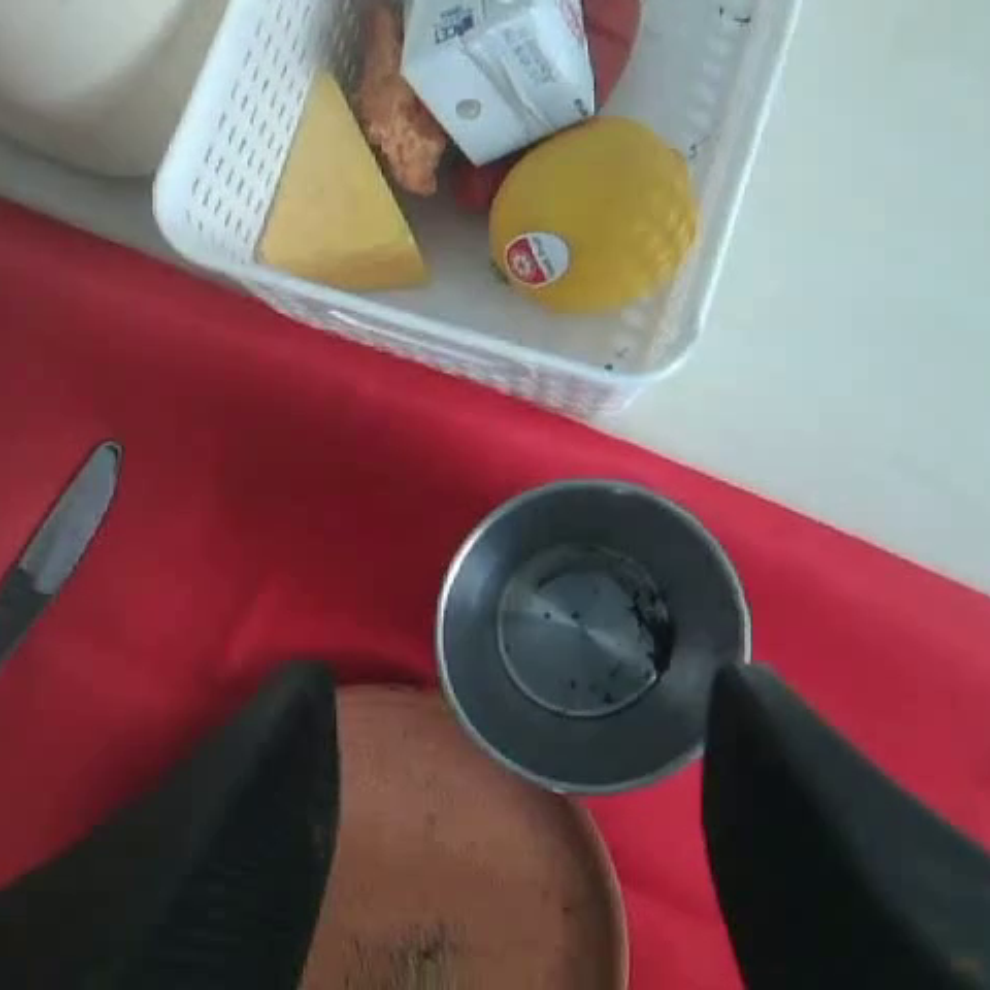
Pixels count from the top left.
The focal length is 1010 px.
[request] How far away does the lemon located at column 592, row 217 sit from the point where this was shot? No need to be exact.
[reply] 30 cm.
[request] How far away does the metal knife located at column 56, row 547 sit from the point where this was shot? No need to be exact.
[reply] 34 cm.
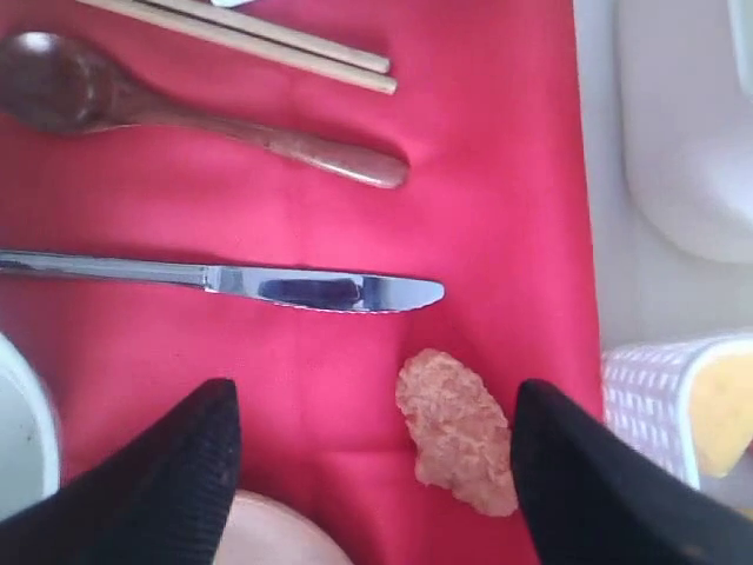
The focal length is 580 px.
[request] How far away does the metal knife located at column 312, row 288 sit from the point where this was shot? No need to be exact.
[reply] 25 cm.
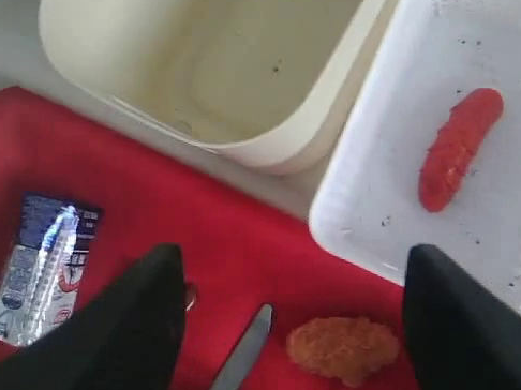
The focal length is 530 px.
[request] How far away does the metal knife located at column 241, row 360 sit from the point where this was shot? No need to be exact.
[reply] 37 cm.
